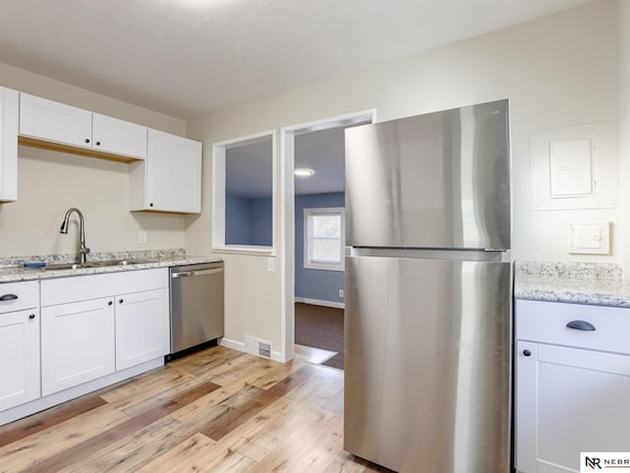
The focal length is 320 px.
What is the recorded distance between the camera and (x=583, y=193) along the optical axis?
1.73m

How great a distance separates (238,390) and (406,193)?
73.3 inches

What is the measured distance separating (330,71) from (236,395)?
2.51m

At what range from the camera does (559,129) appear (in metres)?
1.78

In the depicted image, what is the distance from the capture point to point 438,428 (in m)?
1.39

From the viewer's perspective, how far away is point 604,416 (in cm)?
123

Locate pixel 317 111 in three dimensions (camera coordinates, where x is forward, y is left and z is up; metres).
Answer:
(2.65, -0.01, 1.04)

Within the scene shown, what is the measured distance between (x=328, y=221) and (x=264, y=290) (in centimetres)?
380

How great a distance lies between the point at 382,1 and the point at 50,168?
272 cm

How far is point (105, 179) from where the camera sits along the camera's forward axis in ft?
9.41

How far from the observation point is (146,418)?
6.43 ft

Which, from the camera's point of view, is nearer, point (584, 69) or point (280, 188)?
point (584, 69)

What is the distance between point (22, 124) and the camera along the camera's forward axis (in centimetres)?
211

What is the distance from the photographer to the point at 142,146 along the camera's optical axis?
2827 mm

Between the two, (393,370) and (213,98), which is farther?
(213,98)

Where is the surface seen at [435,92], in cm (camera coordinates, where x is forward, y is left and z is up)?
(213, -79, 96)

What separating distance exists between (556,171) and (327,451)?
1973 mm

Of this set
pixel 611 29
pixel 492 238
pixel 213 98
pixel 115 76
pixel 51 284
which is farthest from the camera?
pixel 213 98

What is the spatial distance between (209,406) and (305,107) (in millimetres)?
2394

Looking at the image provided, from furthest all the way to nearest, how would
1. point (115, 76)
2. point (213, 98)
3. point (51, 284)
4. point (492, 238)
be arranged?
point (213, 98) > point (115, 76) > point (51, 284) > point (492, 238)

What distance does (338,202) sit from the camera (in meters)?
6.45

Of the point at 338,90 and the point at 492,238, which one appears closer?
the point at 492,238

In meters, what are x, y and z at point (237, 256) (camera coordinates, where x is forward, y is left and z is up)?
(3.16, 0.78, -0.20)
